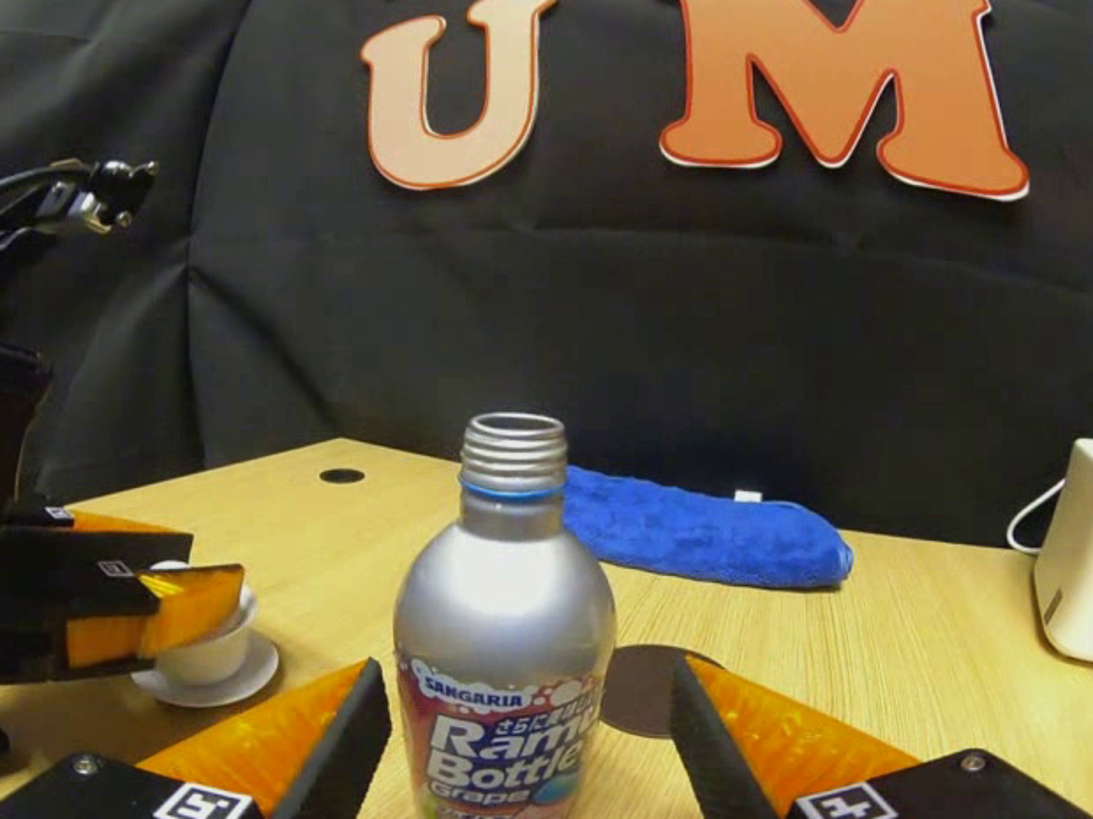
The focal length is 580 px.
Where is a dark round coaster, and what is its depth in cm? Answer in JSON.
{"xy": [635, 700], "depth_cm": 28.8}
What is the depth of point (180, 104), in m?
0.631
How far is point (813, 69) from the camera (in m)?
0.371
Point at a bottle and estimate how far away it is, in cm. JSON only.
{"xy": [501, 603], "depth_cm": 13.1}
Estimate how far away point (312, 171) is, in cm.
66.4
